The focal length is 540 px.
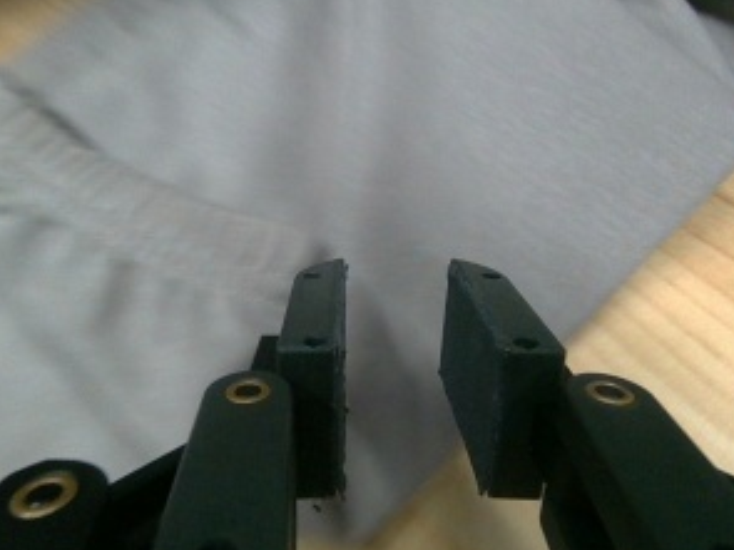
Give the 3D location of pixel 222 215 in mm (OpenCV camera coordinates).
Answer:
(-44, -18, 164)

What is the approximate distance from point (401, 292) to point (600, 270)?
5.1 cm

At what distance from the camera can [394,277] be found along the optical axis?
0.487 ft

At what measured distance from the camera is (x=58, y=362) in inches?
5.71

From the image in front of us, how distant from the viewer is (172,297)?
0.151 metres

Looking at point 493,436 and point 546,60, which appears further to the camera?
point 546,60

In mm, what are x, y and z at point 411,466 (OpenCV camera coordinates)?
(10, 45, 126)

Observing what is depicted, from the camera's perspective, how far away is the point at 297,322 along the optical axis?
81 millimetres

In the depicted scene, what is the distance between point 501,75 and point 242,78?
3.44 inches

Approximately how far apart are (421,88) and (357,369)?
97 mm

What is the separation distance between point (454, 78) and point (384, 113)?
2.5 cm

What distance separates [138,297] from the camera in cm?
15.2

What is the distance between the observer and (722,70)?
167mm

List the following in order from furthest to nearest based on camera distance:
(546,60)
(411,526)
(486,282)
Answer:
(546,60)
(411,526)
(486,282)

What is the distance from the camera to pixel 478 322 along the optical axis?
0.277ft

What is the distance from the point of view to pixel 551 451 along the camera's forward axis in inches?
2.91

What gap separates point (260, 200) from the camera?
6.55 inches

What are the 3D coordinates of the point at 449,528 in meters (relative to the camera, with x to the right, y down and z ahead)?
(0.018, 0.056, 0.119)

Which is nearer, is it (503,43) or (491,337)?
(491,337)

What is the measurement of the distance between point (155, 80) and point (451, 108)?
10.6 centimetres

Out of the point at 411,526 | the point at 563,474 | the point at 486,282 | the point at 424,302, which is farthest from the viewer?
the point at 424,302

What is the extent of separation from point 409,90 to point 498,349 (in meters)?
0.124
